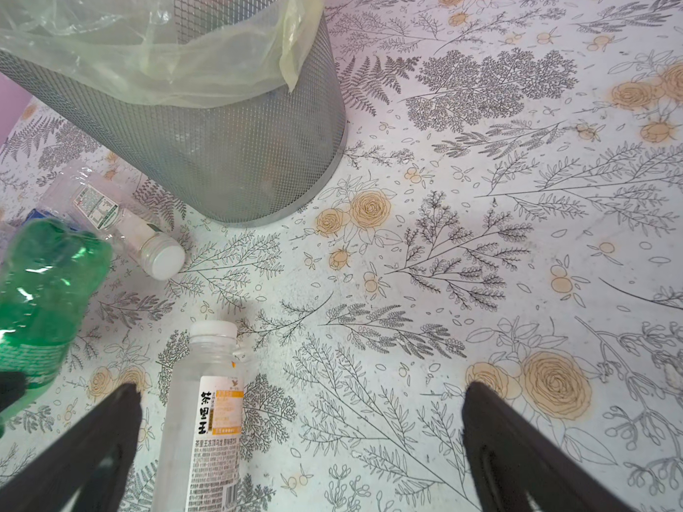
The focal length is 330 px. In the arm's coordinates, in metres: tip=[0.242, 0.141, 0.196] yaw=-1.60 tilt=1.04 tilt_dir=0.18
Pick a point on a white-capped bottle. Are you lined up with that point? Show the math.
White-capped bottle: at (82, 199)
Where the gripper would land if it went straight down: (380, 418)
Gap right in the picture ≈ -0.307 m
Gap up in the picture ≈ 0.209 m
Picture right, in the arm's axes = (cos(yaw), sin(yaw)) = (cos(-1.60), sin(-1.60)) = (-0.029, -1.000)
Picture up, in the arm's axes = (-sin(yaw), cos(yaw)) = (1.000, -0.029)
Move = gap right · picture right + gap up · picture up = -0.307 · (-0.029, -1.000) + 0.209 · (1.000, -0.029) = (0.218, 0.301) m
Goal = tip + move = (0.242, 0.141) + (0.218, 0.301) = (0.460, 0.442) m
Distance to move = √(0.218² + 0.301²) = 0.372 m
Lined up (within 0.02 m)? 0.372 ≥ 0.02, so no
